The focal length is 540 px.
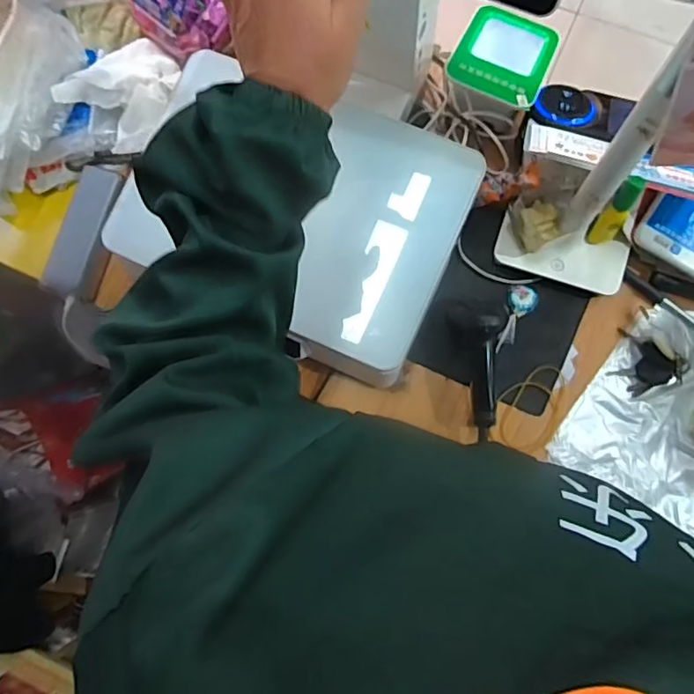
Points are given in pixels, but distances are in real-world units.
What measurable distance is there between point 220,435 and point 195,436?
0.013 m

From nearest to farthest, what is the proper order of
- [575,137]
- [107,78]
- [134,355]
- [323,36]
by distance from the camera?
1. [323,36]
2. [134,355]
3. [575,137]
4. [107,78]

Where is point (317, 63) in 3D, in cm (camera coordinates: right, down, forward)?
(-1.7, -16.5, 31.7)

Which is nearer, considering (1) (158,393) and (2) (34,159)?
(1) (158,393)

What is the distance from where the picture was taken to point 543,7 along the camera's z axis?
337 millimetres

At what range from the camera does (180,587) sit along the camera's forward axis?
8.61 inches

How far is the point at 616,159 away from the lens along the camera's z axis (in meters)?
0.512

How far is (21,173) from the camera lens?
667 millimetres

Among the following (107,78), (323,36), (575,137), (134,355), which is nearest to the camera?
(323,36)

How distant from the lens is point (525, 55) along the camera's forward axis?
0.671 m

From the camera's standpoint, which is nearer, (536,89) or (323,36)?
(323,36)

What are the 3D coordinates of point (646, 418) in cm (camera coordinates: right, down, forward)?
(34.4, 8.3, 62.5)

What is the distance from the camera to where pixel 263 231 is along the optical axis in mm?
368

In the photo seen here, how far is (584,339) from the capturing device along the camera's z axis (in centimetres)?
64.9

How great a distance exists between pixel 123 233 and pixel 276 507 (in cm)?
46.6

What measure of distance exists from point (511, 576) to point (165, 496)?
18.0 cm

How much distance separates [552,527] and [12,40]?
0.765 m

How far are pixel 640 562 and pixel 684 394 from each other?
0.390 meters

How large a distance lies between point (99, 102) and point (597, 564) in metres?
0.725

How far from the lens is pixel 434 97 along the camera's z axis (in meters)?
0.702

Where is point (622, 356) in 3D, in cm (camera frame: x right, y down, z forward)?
(32.5, 1.1, 64.1)

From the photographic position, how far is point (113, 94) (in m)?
0.670

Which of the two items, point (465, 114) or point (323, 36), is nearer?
point (323, 36)
